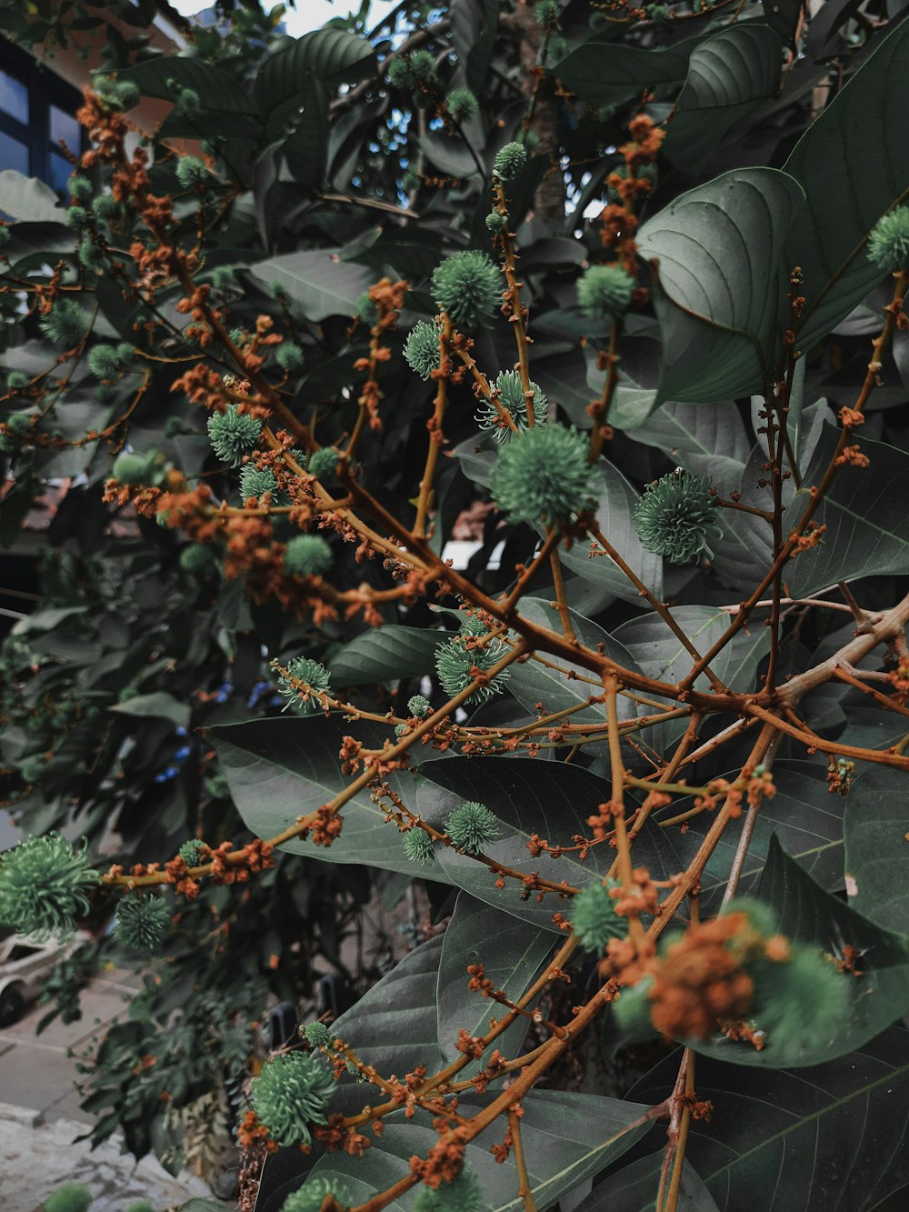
Distance from camera: which is greater, the green seed pod at x=544, y=475 or the large green leaf at x=525, y=816?
A. the green seed pod
B. the large green leaf
B
What's the distance to the point at x=707, y=958 from the camera position?
A. 17 centimeters
B. 38 centimeters
C. 26 centimeters
C
Which is the far one, the dark green leaf at x=720, y=283 or the point at x=314, y=785?
A. the dark green leaf at x=720, y=283
B. the point at x=314, y=785
B
